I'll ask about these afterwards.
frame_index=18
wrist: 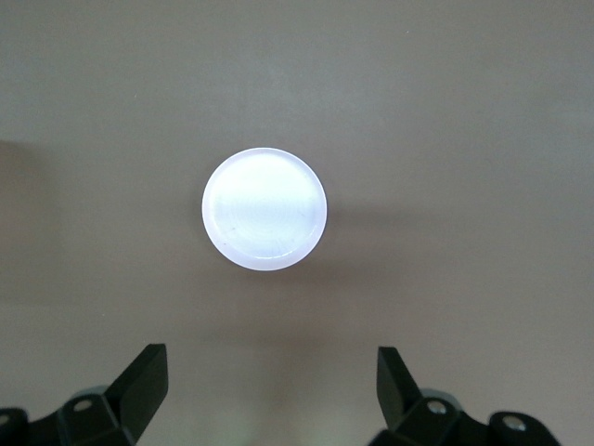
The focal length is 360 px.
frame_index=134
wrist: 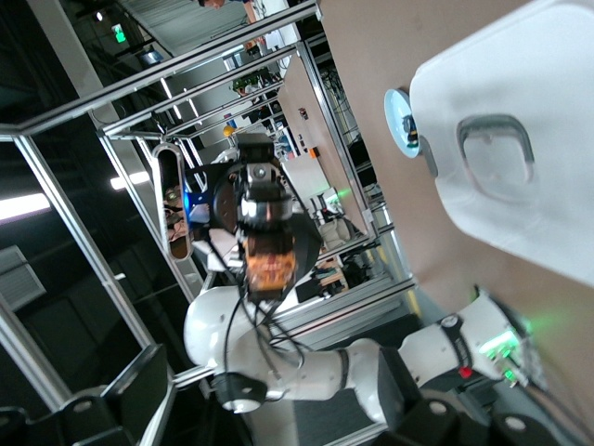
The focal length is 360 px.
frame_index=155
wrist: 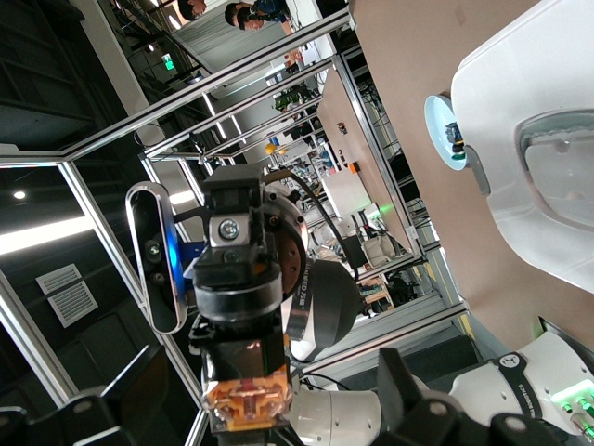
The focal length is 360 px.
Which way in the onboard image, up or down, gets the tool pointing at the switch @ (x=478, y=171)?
up
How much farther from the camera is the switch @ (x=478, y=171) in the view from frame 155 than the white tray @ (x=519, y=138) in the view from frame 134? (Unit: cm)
8.7
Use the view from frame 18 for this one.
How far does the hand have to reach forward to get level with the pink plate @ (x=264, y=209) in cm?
38.9
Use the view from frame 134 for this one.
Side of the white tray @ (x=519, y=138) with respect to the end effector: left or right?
right
